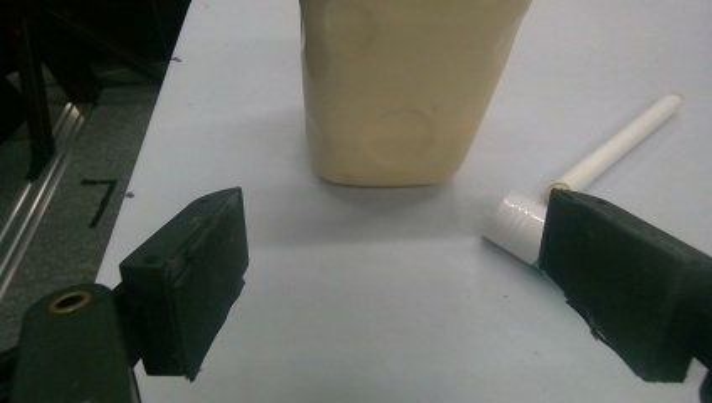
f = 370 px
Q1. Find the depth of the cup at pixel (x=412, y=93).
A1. 14.1 centimetres

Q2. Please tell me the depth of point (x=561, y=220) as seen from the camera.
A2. 9.0 centimetres

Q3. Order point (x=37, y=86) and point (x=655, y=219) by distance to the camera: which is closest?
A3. Point (x=655, y=219)

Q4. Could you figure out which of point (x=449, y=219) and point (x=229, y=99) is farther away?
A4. Point (x=229, y=99)

